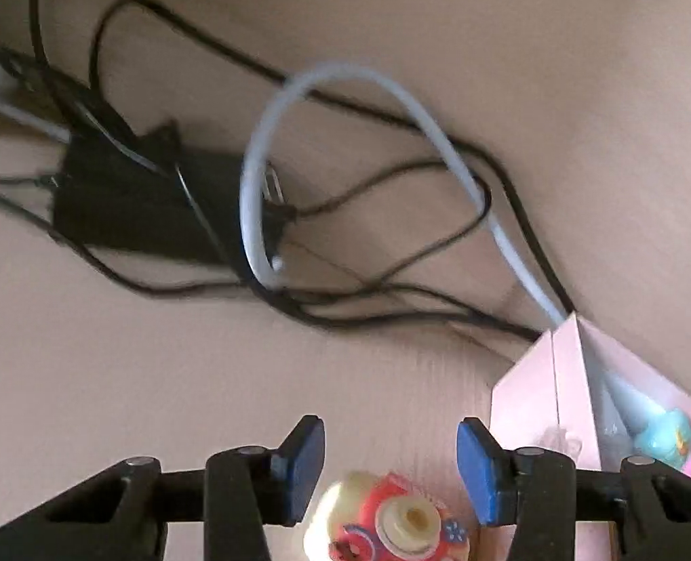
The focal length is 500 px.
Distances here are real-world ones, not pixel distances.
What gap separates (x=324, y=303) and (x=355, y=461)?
86 mm

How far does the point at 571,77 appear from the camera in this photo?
8.40 inches

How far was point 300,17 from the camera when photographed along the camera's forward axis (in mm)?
225

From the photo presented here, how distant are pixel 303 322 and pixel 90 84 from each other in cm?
18.7

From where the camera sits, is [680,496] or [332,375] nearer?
[680,496]

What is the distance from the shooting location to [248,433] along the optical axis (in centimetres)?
17.1

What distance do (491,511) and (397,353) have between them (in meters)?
0.16

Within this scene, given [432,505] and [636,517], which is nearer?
[636,517]

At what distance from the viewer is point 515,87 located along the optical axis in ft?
0.73

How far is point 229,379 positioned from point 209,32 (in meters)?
0.17

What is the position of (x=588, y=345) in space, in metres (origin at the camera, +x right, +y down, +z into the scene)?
(0.119, 0.031, 0.228)

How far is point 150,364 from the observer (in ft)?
0.57

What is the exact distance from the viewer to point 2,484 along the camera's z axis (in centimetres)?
11.2

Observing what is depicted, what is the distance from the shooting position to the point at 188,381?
177 mm

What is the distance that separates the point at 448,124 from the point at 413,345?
0.11 meters

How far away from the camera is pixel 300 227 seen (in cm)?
26.7

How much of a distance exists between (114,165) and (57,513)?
16.8 cm

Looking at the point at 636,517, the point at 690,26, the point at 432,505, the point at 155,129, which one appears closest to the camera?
the point at 636,517

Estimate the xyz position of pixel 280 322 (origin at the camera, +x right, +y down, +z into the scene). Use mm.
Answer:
(-29, 19, 226)

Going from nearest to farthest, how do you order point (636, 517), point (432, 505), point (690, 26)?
point (636, 517)
point (432, 505)
point (690, 26)

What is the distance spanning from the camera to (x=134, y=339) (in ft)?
0.59

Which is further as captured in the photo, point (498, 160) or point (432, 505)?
point (498, 160)

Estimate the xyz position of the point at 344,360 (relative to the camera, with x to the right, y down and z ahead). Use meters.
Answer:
(-0.001, 0.036, 0.227)
